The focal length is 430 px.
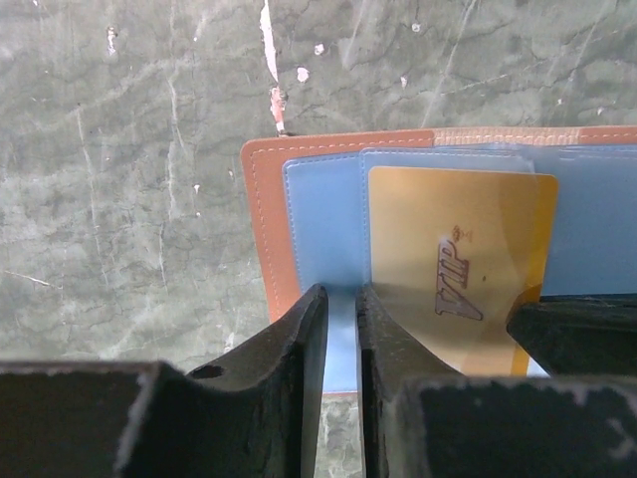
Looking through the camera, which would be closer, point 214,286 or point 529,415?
point 529,415

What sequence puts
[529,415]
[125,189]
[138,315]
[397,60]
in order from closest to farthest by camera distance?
[529,415]
[397,60]
[125,189]
[138,315]

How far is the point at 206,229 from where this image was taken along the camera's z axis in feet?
0.51

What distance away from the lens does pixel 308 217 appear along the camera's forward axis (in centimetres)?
14.3

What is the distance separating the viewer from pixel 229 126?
0.14 m

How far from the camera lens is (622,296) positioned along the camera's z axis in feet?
0.39

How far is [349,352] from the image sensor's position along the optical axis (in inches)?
6.34

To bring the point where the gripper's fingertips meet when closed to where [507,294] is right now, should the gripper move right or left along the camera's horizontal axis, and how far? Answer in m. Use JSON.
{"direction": "right", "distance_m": 0.052}

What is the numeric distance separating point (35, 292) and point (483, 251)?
0.17 m

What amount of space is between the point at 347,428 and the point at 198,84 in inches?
5.73

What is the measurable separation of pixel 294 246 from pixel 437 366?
8.1 centimetres

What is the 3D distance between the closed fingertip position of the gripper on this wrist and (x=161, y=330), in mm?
77

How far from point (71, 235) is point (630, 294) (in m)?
0.19

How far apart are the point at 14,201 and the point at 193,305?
0.236 feet

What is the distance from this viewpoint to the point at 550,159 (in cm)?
12.1

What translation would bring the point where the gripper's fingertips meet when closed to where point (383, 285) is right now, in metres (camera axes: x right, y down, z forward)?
(0.014, -0.003, -0.005)

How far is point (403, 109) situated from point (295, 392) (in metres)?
0.09

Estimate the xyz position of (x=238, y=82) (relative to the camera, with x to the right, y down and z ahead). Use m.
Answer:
(-0.024, -0.048, 0.135)

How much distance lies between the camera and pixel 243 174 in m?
0.15

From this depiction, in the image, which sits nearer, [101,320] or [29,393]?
[29,393]

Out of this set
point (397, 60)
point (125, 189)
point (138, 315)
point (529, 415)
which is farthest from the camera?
point (138, 315)

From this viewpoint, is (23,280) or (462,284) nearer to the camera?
(462,284)

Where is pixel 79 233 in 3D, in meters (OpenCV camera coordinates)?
(-0.086, -0.002, 0.164)

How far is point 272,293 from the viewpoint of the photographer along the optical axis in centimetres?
16.2

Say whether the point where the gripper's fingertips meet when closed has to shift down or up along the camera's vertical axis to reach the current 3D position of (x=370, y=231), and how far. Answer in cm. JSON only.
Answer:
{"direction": "up", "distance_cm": 2.1}

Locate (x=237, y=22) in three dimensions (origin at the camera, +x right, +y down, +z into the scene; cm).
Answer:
(-2.4, -6.4, 12.9)

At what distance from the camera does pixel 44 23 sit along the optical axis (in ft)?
0.45
